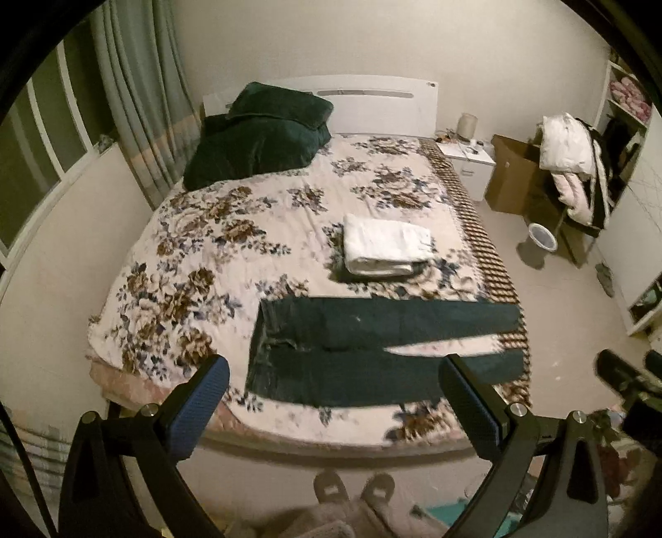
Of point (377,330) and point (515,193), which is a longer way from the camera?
point (515,193)

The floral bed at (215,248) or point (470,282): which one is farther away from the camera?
the floral bed at (215,248)

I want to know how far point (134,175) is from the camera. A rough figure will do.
approx. 46 in

